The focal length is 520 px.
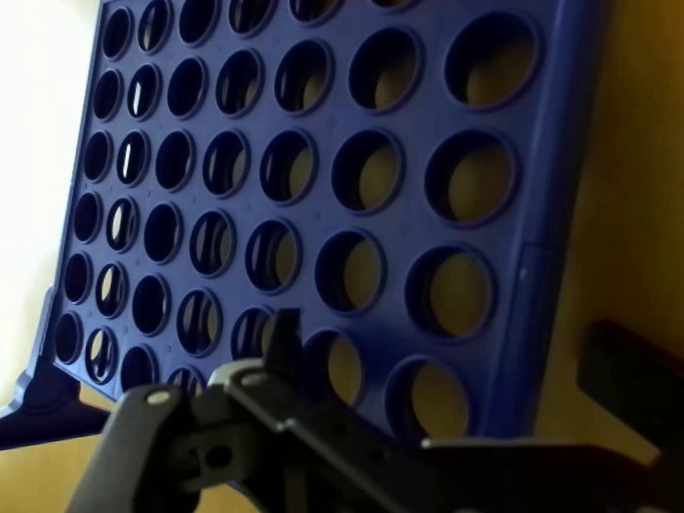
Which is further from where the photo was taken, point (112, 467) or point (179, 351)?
point (179, 351)

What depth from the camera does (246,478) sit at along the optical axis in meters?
0.114

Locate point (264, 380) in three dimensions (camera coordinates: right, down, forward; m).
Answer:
(-0.017, 0.027, 0.114)

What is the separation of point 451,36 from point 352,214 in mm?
55

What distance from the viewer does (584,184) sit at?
14.9 centimetres

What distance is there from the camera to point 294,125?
17.0 cm

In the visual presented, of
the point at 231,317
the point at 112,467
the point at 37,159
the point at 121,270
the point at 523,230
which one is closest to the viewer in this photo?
the point at 112,467

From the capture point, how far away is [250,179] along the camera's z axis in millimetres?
179

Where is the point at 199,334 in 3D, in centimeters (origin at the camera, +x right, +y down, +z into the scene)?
(-5.2, 2.9, 19.2)

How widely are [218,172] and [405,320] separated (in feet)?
0.318

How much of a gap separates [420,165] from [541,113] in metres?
0.033

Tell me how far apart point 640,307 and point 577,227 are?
1.08 inches

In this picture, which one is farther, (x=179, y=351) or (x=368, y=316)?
(x=179, y=351)

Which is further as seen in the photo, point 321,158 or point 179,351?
point 179,351

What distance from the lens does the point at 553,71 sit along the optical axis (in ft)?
0.400

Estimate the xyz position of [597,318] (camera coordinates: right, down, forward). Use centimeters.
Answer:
(7.4, 1.8, 15.1)

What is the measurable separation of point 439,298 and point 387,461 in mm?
85

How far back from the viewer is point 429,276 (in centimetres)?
15.2

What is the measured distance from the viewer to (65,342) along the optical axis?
0.248m

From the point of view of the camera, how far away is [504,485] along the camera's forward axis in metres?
0.085

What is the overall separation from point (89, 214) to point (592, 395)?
22.3 centimetres

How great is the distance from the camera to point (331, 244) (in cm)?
15.9

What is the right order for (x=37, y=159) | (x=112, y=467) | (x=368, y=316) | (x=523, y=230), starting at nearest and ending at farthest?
(x=112, y=467), (x=523, y=230), (x=368, y=316), (x=37, y=159)
